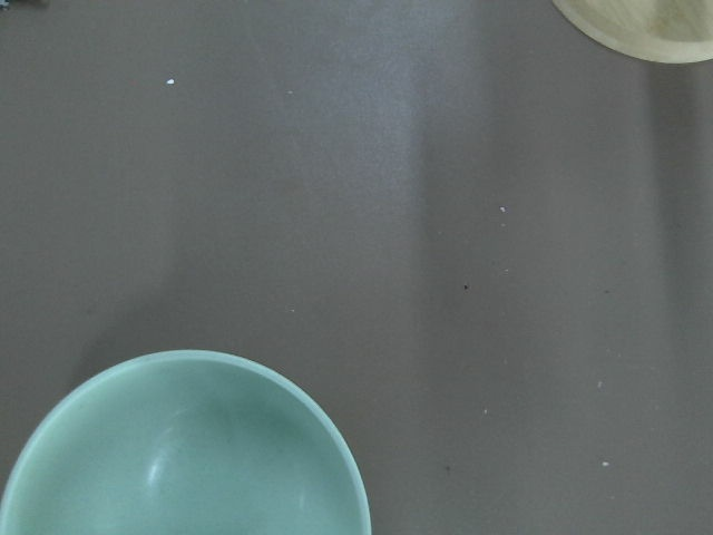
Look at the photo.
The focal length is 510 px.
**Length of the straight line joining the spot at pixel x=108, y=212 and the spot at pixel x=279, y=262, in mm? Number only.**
89

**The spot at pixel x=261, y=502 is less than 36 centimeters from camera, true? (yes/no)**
yes

